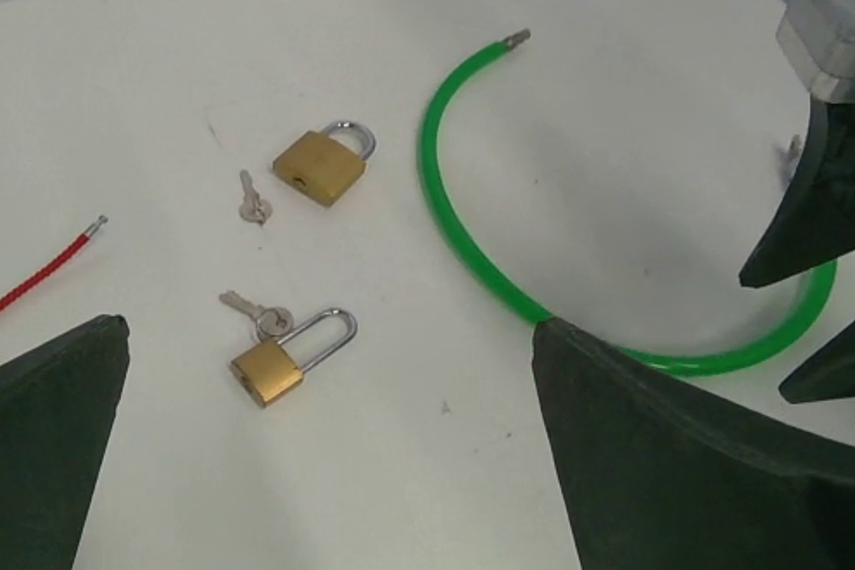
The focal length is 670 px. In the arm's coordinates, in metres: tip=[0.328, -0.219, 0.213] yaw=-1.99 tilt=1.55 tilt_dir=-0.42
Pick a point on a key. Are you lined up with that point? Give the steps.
Key: at (273, 320)
Going straight down, the gripper lands at: (279, 559)
Gap right in the picture: about -0.010 m
Gap up in the picture: about 0.125 m
Picture right, in the arm's axes = (cos(yaw), sin(yaw)) = (cos(-1.99), sin(-1.99)) = (-0.407, -0.913)
Picture up, in the arm's axes = (-sin(yaw), cos(yaw)) = (0.913, -0.407)
Move = gap right * picture right + gap up * picture up = -0.010 * (-0.407, -0.913) + 0.125 * (0.913, -0.407) = (0.118, -0.042) m
Target = tip + move = (0.328, -0.219) + (0.118, -0.042) = (0.446, -0.261) m
Length of the move = sqrt(0.118^2 + (-0.042)^2) = 0.125 m
Lined up (within 0.02 m)? 0.125 >= 0.02, so no
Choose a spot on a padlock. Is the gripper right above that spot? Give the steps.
Padlock: at (265, 368)
Going straight down, the gripper lands at: (279, 559)
Gap right in the picture: about -0.013 m
Gap up in the picture: about 0.090 m
Picture right, in the arm's axes = (cos(yaw), sin(yaw)) = (cos(-1.99), sin(-1.99)) = (-0.407, -0.913)
Picture up, in the arm's axes = (-sin(yaw), cos(yaw)) = (0.913, -0.407)
Move = gap right * picture right + gap up * picture up = -0.013 * (-0.407, -0.913) + 0.090 * (0.913, -0.407) = (0.087, -0.025) m
Target = tip + move = (0.328, -0.219) + (0.087, -0.025) = (0.415, -0.244) m
Length of the move = sqrt(0.087^2 + (-0.025)^2) = 0.091 m
Lined up (within 0.02 m)? 0.091 >= 0.02, so no
